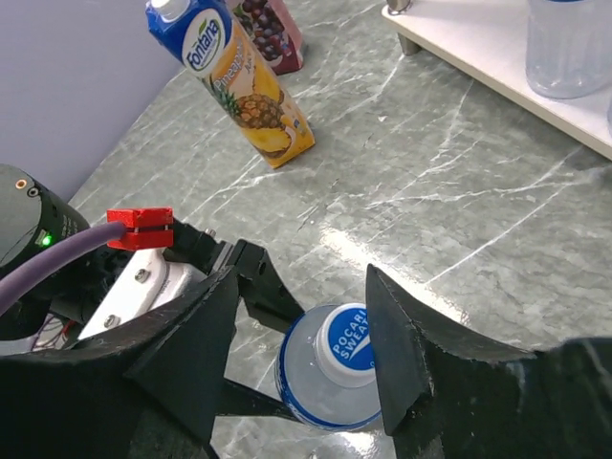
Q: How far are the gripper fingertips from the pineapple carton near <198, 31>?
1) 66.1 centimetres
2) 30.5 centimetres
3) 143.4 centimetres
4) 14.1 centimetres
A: 2
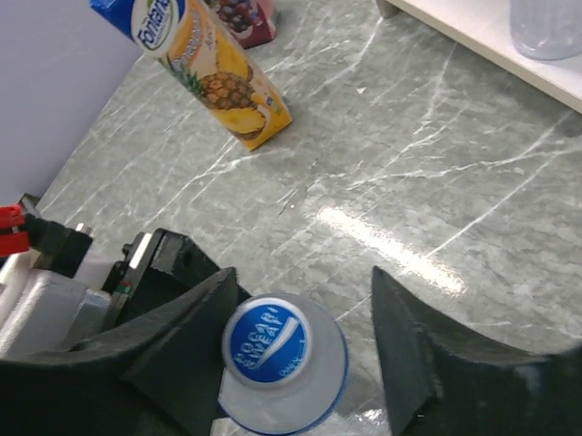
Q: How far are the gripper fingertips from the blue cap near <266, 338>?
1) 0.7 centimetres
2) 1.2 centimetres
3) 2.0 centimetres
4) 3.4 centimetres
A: 4
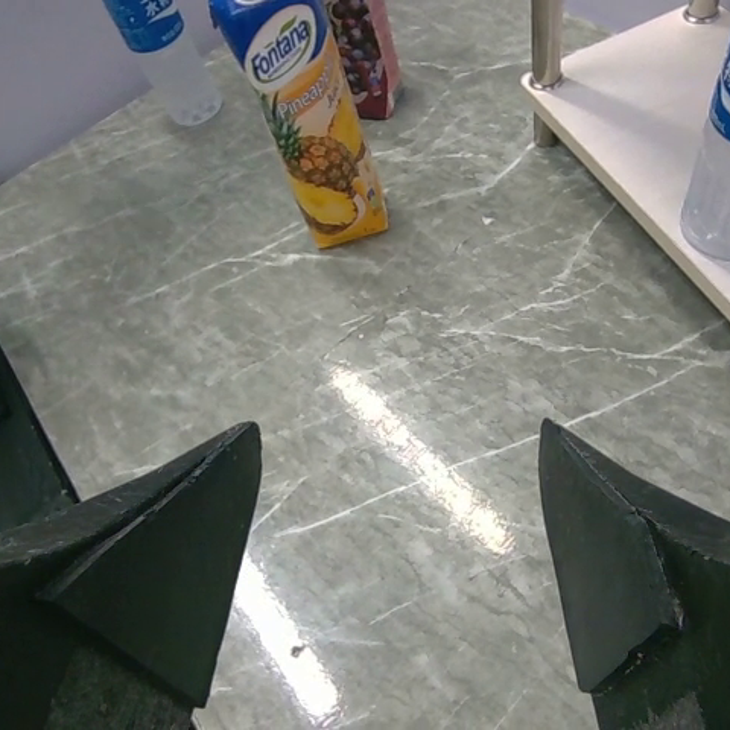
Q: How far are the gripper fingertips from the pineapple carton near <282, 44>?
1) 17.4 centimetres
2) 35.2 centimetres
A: 2
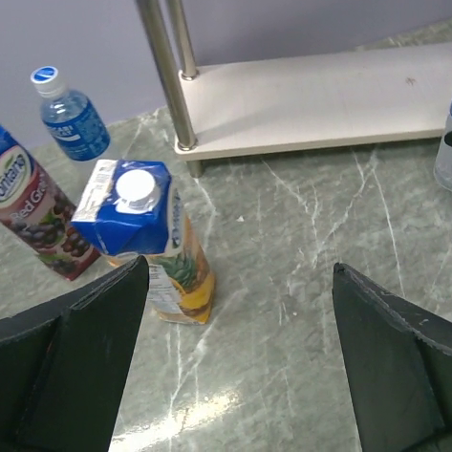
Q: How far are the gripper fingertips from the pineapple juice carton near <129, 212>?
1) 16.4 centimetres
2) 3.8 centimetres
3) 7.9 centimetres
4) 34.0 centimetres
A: 1
